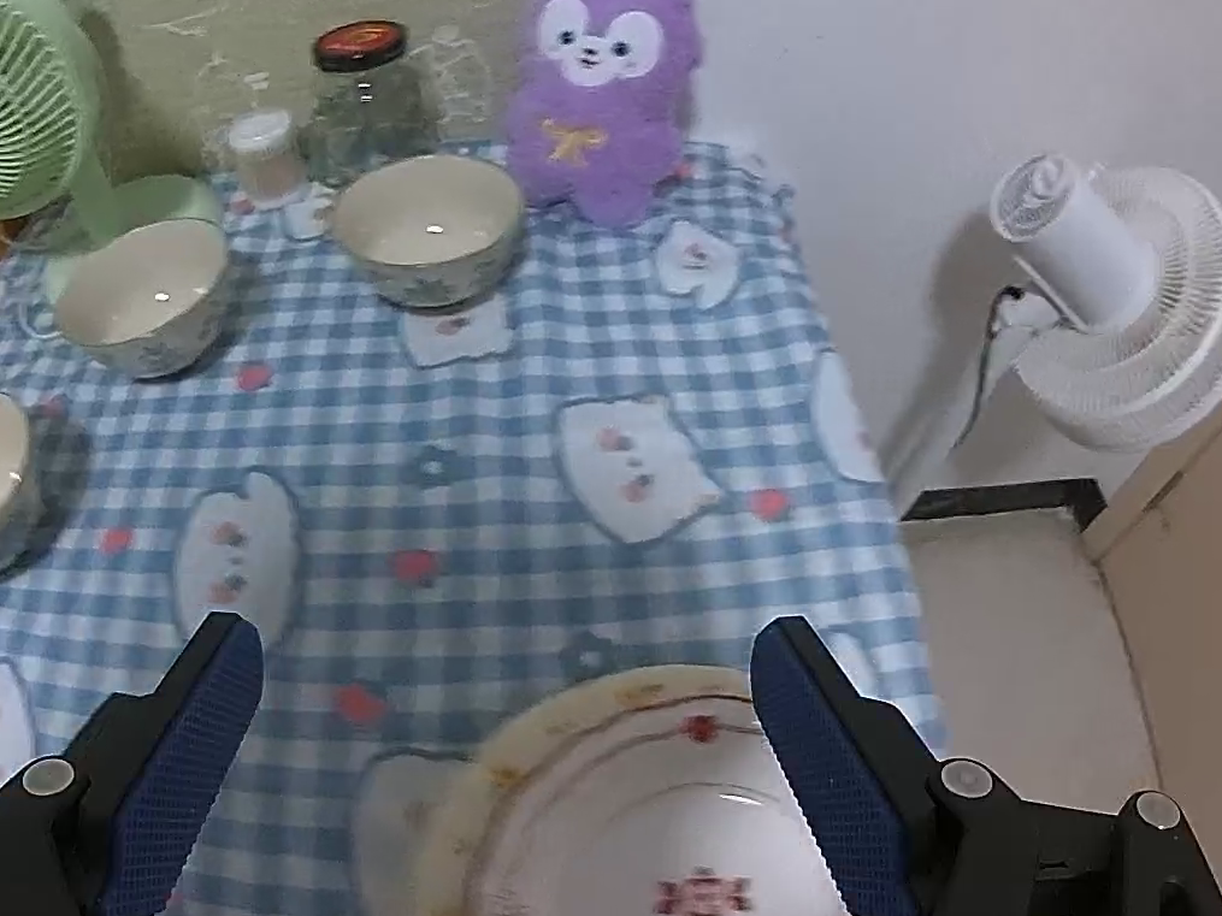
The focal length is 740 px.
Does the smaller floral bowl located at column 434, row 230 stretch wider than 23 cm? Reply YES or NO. NO
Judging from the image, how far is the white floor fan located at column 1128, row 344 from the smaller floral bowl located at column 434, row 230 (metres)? 0.593 m
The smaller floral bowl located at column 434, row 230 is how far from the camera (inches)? 19.7 in
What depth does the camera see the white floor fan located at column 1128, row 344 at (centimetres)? 47.0 cm
